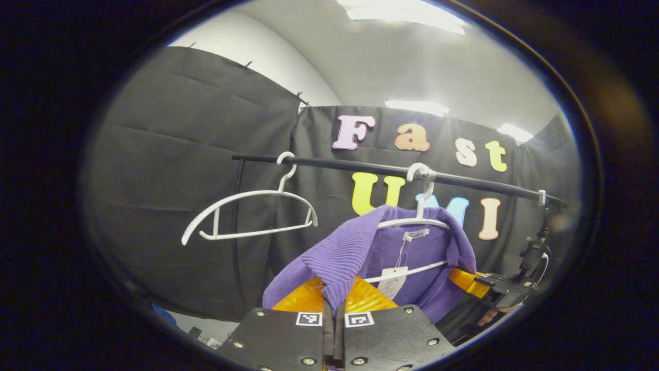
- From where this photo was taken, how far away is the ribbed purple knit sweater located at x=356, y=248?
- Depth: 15.0 cm.
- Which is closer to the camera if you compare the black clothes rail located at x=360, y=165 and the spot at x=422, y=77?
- The black clothes rail located at x=360, y=165 is nearer the lens.
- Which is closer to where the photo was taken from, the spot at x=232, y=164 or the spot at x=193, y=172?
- The spot at x=193, y=172 is closer to the camera.
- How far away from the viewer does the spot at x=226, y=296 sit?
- Maybe 74.1 cm.
